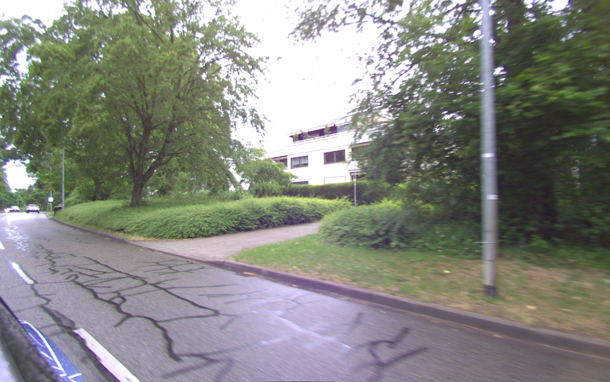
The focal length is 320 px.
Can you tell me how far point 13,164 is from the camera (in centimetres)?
2834

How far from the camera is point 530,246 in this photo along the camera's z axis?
20.5 ft

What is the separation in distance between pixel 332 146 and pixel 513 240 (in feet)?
91.3

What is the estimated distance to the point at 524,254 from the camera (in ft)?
19.5

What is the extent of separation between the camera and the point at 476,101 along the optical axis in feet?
16.9

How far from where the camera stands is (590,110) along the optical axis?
4791 mm

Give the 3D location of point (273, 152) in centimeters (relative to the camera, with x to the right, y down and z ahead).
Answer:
(-342, -470, 4032)

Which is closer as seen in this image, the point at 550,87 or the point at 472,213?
the point at 550,87

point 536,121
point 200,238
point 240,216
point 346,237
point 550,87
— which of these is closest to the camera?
point 550,87

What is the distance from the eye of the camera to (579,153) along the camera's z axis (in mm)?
5037

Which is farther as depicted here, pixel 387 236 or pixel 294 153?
pixel 294 153

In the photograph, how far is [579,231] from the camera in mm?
6848

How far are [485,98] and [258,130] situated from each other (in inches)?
625

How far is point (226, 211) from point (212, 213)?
604 millimetres

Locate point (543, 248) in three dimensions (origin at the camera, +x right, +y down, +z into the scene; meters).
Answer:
(4.62, 1.08, 6.01)

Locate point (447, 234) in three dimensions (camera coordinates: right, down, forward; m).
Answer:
(3.27, 0.95, 7.03)

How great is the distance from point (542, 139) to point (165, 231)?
11956 mm

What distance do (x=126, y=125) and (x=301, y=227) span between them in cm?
1054

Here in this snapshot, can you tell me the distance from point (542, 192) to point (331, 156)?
31.7 m

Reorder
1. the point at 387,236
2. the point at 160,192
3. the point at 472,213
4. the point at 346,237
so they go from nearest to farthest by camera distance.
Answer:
1. the point at 472,213
2. the point at 387,236
3. the point at 346,237
4. the point at 160,192

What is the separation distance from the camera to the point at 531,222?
6385mm

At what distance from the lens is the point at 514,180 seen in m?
6.66

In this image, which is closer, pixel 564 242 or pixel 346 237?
pixel 564 242
